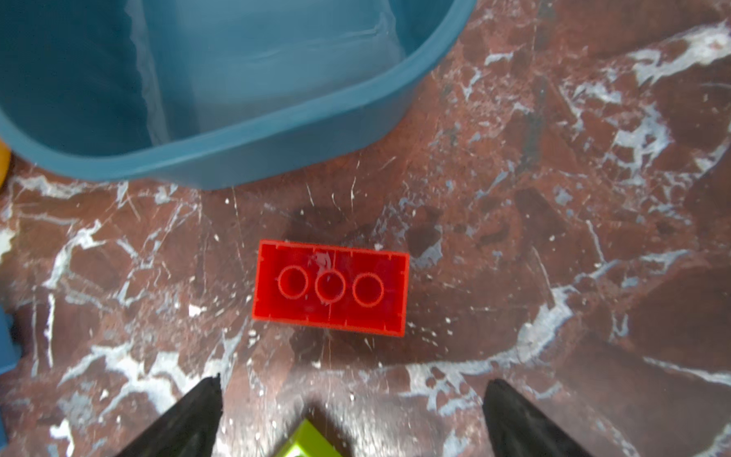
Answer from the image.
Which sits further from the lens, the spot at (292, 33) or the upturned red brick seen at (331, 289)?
The spot at (292, 33).
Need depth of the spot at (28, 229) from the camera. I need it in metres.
0.140 metres.
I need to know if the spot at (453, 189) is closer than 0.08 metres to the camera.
No.
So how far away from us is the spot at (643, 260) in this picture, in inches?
5.5 inches.
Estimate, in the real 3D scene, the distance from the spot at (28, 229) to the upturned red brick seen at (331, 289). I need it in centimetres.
17.3 centimetres.
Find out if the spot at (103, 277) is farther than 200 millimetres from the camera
No.
